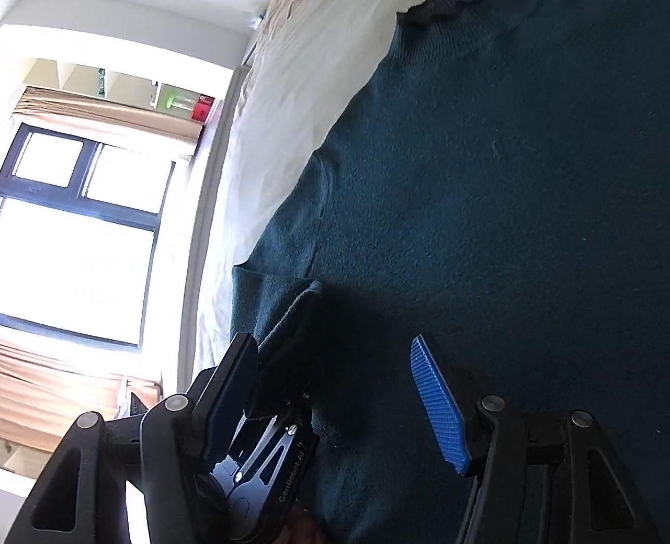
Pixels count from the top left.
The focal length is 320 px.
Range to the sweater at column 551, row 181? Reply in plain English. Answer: 0.12 m from the camera.
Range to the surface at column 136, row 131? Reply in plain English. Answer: 2.02 m from the camera.
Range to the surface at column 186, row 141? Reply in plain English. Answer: 2.25 m from the camera.
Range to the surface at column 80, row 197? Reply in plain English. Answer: 1.97 m from the camera.
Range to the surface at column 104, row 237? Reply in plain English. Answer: 2.10 m from the camera.
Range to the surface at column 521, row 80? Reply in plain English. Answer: 0.13 m from the camera.
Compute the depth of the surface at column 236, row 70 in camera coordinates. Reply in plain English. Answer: Around 1.66 m.
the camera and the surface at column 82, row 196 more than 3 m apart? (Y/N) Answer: N.
